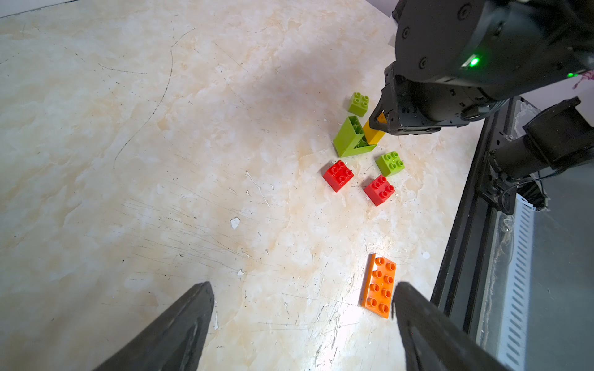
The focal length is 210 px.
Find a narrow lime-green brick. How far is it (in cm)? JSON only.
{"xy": [390, 165], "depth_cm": 33.1}
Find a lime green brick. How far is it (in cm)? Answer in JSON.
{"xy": [351, 144], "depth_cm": 31.1}
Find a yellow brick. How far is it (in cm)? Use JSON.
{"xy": [374, 134], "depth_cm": 31.7}
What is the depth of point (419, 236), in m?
0.314
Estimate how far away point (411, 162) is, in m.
0.374
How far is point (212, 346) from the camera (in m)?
0.206
